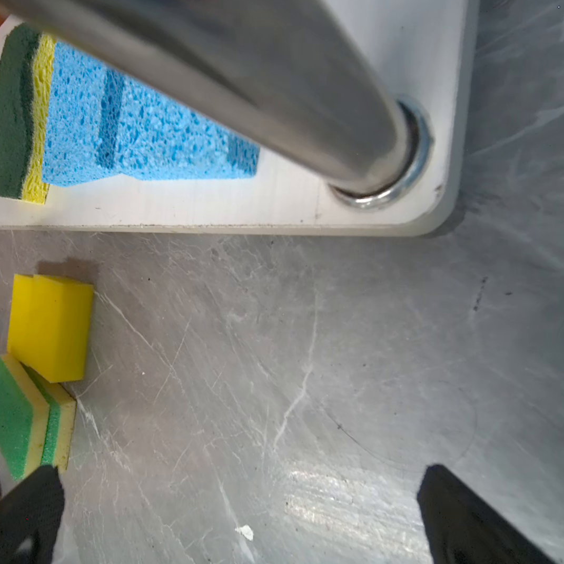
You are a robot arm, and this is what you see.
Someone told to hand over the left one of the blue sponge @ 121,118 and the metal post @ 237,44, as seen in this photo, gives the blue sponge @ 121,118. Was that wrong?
no

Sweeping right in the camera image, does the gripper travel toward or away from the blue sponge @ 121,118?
away from

